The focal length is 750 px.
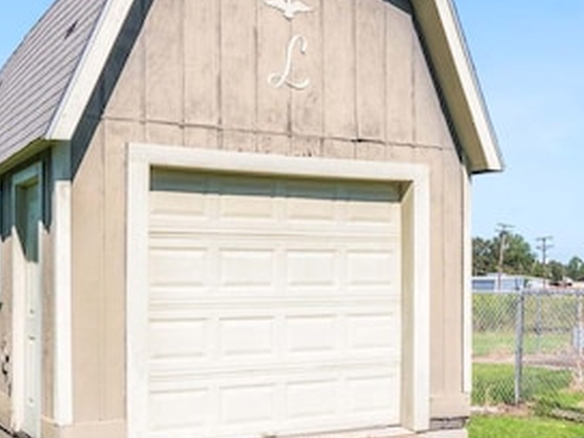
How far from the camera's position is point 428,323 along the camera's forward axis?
682 centimetres

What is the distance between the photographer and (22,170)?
6.34 m

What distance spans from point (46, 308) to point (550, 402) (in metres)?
7.56

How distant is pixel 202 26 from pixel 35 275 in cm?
244

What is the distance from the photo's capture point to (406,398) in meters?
6.78

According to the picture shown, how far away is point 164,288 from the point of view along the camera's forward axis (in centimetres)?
584

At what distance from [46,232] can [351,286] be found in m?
2.67

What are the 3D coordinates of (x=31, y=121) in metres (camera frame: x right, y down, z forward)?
(-2.02, -0.75, 5.82)

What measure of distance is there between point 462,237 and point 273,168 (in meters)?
2.01

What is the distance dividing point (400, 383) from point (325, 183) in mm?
1948

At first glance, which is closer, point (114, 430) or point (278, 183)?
point (114, 430)

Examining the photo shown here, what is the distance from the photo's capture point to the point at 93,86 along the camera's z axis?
541cm

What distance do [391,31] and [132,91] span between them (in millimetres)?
2470

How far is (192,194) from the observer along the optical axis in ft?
19.9

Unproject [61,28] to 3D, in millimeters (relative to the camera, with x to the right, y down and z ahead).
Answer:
(-2022, -1644, 6677)

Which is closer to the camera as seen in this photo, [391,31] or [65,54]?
[65,54]

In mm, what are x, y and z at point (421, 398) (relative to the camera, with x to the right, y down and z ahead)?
(1157, 1609, 6718)

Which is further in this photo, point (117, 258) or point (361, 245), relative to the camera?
point (361, 245)

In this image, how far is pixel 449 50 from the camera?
6879mm

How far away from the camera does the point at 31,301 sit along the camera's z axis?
6212mm

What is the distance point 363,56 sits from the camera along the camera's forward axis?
267 inches
